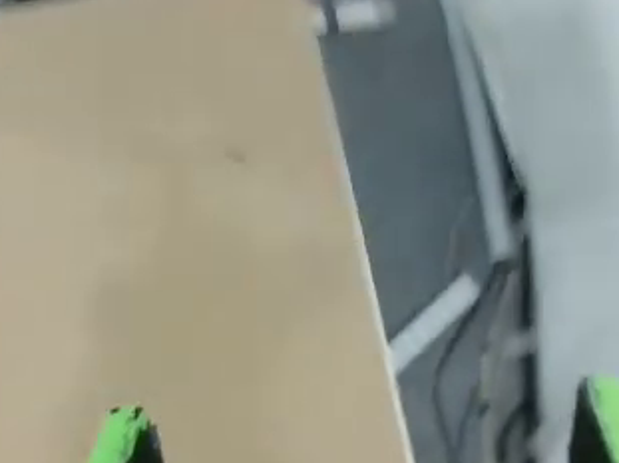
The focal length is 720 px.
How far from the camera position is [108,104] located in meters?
0.468

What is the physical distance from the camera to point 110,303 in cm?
44.9

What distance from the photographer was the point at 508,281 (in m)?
1.871

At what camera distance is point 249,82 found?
49.4 cm

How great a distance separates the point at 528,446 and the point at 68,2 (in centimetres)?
178.6

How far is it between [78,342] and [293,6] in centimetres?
27.9

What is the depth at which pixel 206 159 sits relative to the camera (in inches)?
18.87

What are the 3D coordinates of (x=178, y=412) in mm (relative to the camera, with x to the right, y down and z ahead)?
(-84, 116, 449)

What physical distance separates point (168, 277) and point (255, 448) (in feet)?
0.413

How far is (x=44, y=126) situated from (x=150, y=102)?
0.240 ft

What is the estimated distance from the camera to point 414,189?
1709mm

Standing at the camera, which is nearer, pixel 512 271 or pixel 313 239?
pixel 313 239

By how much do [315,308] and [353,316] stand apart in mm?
27

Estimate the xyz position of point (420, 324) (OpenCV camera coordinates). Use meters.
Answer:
(0.278, 0.232, 1.773)

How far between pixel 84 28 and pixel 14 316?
20.1cm

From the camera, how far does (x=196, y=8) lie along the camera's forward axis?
491 millimetres

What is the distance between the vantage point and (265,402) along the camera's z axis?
18.29 inches

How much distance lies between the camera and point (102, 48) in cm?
47.1

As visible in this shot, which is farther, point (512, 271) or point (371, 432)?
point (512, 271)

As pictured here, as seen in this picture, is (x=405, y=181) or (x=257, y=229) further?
(x=405, y=181)

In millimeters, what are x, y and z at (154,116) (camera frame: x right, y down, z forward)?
(-104, -78, 474)
